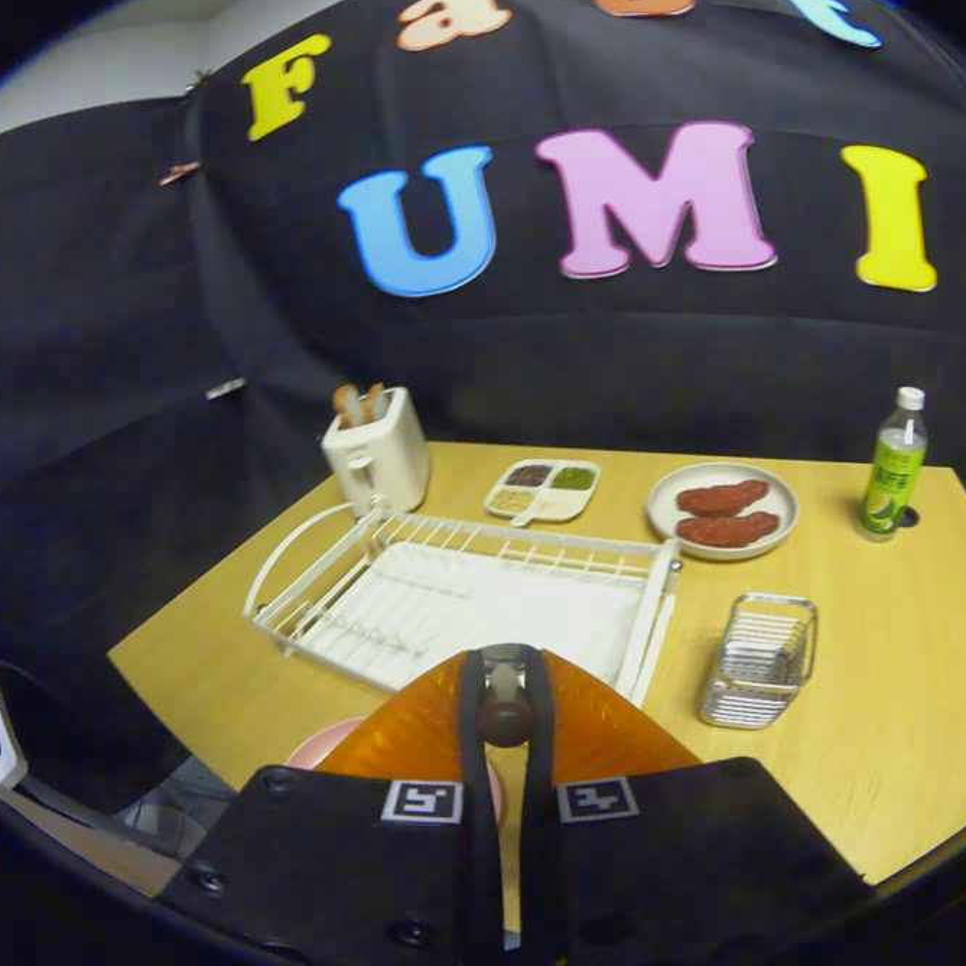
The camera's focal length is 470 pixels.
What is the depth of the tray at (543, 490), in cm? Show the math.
Real size ≈ 16.2 cm
Edges: (488, 493), (592, 493)
Size in the image = 592 − 488 = 104 px
Distance from the camera = focal length × real size ÷ size in the image = 470 × 16.2 ÷ 104 = 73.2 cm
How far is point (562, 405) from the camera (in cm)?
88.5
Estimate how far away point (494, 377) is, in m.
0.902
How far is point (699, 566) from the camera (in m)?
0.519
